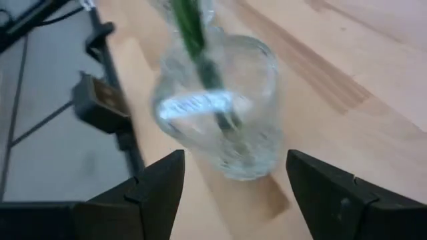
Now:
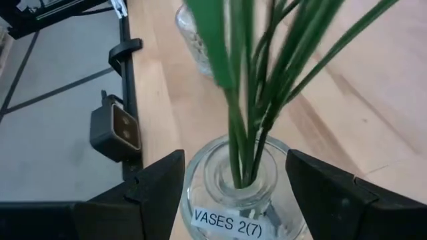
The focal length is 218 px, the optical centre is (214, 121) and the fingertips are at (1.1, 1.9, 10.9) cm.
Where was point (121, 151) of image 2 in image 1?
[110, 122]
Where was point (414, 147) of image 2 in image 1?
[394, 38]
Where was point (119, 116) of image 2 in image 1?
[100, 88]
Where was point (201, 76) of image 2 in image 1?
[172, 34]
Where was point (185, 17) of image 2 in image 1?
out of view
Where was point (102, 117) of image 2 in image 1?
[82, 90]
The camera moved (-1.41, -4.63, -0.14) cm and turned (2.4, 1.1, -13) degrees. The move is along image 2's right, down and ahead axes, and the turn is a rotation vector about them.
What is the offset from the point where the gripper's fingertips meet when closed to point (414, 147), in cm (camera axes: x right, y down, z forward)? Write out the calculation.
Match in image 1: (394, 38)
Lens distortion: small
Without the rotation = (394, 38) rotated by (-2.4, -1.1, 13) degrees = (398, 90)
Disparity in y = 90 - 147 = -57 px
Pixels from centre = 90 - 121 = -31 px
Depth = (focal length * move down - pixels from centre * move ahead) / disparity = (218 * (-4.63) - (-31) * (-0.14)) / (-57) = (-1009.34 - 4.34) / (-57) = -1013.68 / (-57) = 17.8 cm
Right of the camera ~ 16.6 cm
Down from the camera ~ 2.2 cm
From the fingertips = (right, down, depth) - fingertips = (16.6, 2.2, 17.8) - (1.1, 1.9, 10.9) = (15.5, 0.3, 6.9) cm
Between the fingers? no
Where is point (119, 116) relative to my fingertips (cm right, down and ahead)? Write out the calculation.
Match in image 1: (100, 88)
Lens distortion: small
Without the rotation = (100, 88) rotated by (-2.4, -1.1, 13) degrees = (105, 72)
Disparity in y = 72 - 116 = -44 px
Pixels from centre = 72 - 121 = -49 px
Depth = (focal length * move down - pixels from centre * move ahead) / disparity = (218 * (-4.63) - (-49) * (-0.14)) / (-44) = (-1009.34 - 6.86) / (-44) = -1016.2 / (-44) = 23.1 cm
Right of the camera = (x - centre x) * depth / focal length = (119 - 214) * 23.1 / 218 = -10.1 cm
Down from the camera = (y - centre y) * depth / focal length = (116 - 121) * 23.1 / 218 = -0.5 cm
From the fingertips = (right, down, depth) - fingertips = (-10.1, -0.5, 23.1) - (1.1, 1.9, 10.9) = (-11.2, -2.4, 12.2) cm
Between the fingers? no
